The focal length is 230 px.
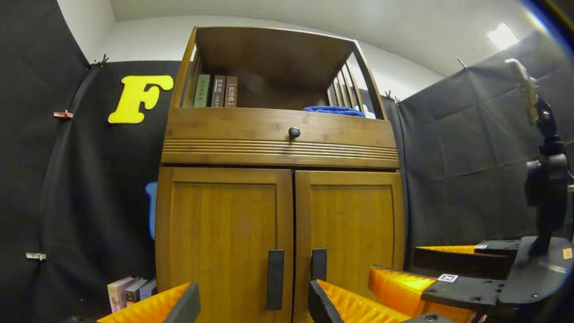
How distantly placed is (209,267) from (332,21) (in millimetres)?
2510

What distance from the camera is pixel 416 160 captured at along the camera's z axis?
1266mm

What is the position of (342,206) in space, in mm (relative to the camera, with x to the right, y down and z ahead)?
(126, 110, 486)

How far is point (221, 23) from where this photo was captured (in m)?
1.704

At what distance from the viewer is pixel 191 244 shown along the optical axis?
387 millimetres

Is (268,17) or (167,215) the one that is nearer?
(167,215)

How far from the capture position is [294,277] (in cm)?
42.2

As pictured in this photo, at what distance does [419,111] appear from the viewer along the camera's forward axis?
4.253 feet

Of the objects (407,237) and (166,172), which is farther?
(407,237)

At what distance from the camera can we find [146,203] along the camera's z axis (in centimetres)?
76.9

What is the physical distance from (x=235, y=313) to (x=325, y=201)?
335 mm

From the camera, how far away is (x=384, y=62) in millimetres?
2087

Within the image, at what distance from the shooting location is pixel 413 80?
2173 millimetres

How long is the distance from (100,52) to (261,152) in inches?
77.12

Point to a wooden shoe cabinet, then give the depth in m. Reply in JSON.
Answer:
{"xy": [281, 145], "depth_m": 0.491}

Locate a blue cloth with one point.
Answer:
(334, 110)

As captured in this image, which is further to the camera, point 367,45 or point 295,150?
point 367,45

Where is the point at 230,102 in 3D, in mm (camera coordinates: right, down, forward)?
(-194, -240, 763)

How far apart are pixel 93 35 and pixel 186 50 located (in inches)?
65.17
